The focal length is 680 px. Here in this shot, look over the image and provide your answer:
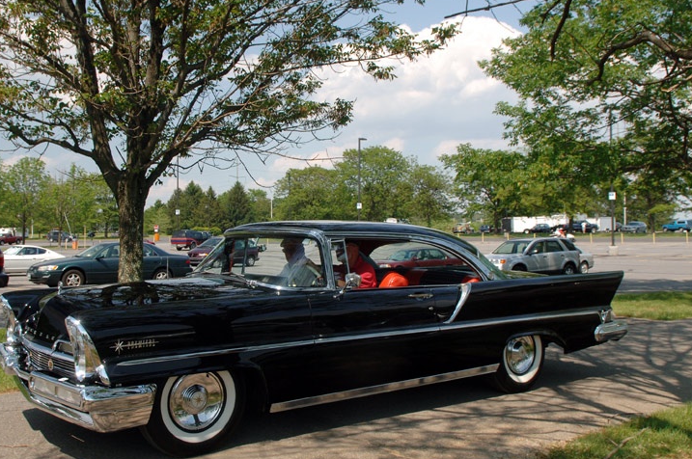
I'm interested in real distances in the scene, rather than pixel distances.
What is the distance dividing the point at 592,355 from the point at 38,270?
614 inches

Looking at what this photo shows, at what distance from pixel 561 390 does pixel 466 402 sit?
3.57 feet

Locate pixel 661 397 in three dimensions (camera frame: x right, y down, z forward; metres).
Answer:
(2.79, 1.49, 6.17)

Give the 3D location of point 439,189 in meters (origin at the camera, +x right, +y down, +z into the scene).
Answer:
(9.50, -4.11, 69.43)

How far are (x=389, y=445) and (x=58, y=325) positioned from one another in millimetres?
2367

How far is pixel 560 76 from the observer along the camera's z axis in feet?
44.7

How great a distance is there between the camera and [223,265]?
585 cm

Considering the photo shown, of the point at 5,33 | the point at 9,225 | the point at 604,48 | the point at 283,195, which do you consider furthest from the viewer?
the point at 283,195

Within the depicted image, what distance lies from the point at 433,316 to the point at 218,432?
1.96 metres

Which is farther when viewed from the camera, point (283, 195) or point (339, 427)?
point (283, 195)

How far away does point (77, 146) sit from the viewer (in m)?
9.30

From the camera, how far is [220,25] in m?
8.26

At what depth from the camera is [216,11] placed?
321 inches

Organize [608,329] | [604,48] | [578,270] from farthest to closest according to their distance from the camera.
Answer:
[578,270]
[604,48]
[608,329]

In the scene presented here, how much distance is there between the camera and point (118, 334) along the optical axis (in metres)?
4.04

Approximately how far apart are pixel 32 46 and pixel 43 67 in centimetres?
30

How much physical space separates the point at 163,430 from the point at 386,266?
2.72 meters

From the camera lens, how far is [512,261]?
2204 centimetres

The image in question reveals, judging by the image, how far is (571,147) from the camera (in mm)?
14355

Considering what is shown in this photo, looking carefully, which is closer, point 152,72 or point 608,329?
point 608,329

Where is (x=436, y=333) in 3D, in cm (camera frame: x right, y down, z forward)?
(72, 82, 544)

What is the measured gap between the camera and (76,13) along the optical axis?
855 cm

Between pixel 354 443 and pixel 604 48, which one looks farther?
pixel 604 48
